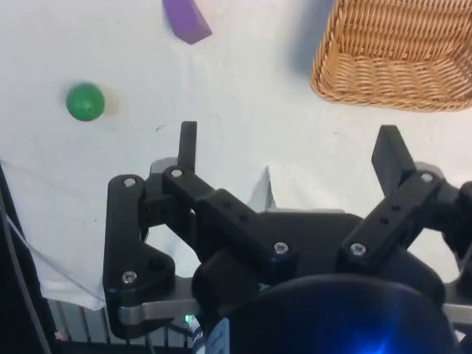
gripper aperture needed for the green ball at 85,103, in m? 0.042 meters
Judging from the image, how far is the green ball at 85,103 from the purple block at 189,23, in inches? 6.1 inches
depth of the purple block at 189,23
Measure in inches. 20.4 inches
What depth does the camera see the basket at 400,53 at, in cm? 55.4 centimeters
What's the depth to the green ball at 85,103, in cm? 58.9 centimeters
